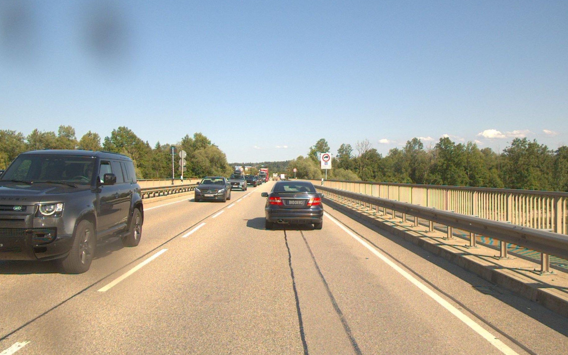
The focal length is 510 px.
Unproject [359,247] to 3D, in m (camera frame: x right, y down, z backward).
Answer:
(1.63, 1.43, -10.87)

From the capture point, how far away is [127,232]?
33.9 ft

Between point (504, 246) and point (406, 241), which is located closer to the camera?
point (504, 246)

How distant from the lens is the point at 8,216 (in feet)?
24.8

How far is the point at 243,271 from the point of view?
8160 millimetres

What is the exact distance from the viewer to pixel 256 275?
7834 millimetres

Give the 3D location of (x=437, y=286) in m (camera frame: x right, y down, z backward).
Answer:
(2.17, 1.47, -7.14)

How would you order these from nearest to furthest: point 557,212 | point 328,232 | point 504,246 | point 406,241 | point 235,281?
point 235,281 < point 557,212 < point 504,246 < point 406,241 < point 328,232

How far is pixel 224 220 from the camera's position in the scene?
17.2m

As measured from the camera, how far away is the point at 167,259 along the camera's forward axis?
9.23 metres

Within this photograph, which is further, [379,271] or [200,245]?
[200,245]

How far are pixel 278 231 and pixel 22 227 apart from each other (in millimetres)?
7517

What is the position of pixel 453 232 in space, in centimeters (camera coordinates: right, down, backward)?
(380, 117, -1125)

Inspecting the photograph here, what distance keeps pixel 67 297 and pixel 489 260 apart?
6418 mm

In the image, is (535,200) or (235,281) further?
(535,200)

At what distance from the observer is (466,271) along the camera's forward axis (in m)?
8.26

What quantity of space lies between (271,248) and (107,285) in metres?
4.34

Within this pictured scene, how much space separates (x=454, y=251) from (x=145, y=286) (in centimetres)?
567

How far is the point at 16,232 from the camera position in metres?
7.48

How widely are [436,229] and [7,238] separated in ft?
31.5

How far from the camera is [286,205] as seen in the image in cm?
1364

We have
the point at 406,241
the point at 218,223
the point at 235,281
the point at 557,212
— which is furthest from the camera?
the point at 218,223

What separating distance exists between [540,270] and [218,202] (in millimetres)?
22616
